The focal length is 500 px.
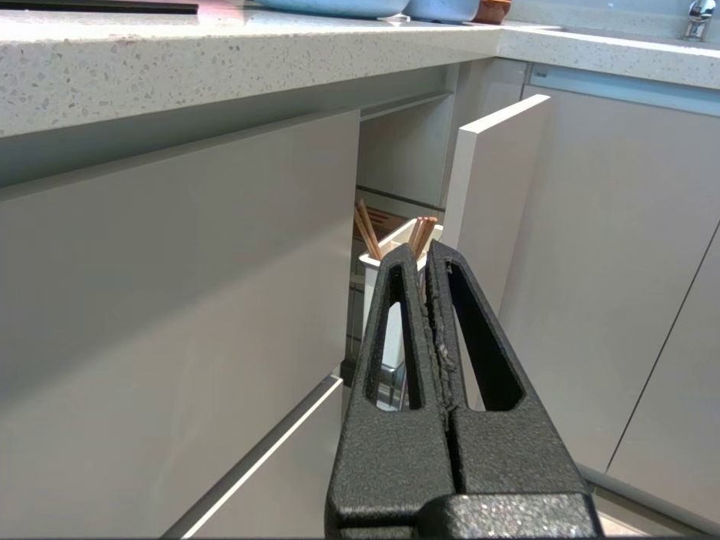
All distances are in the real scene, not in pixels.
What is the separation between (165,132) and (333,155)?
0.19 m

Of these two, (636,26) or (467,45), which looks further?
(636,26)

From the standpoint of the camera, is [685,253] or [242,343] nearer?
[242,343]

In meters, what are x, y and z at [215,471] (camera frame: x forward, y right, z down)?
(0.494, -0.142, 0.198)

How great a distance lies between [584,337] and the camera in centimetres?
86.4

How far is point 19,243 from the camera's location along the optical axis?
0.916 feet

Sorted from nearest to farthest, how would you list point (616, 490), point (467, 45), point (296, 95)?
point (296, 95), point (467, 45), point (616, 490)

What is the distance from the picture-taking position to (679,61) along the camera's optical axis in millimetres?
625

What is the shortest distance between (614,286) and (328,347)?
1.616ft

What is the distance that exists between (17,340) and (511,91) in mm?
701

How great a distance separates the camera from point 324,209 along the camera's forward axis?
0.52 m

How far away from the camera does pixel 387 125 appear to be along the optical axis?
808 millimetres

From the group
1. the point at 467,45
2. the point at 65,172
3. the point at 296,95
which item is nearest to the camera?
the point at 65,172

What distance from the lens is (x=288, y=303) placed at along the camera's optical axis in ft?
1.69

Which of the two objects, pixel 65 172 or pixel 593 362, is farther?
pixel 593 362

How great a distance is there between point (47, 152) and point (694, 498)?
42.30 inches

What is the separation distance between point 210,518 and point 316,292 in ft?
0.82

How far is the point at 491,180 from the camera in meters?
0.55

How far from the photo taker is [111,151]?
320 mm

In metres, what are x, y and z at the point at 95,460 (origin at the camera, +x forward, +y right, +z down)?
(0.367, -0.191, 0.137)

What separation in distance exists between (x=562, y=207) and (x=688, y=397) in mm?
381

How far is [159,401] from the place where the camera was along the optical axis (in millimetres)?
404

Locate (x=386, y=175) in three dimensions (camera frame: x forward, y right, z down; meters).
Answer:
(0.850, 0.045, -0.159)
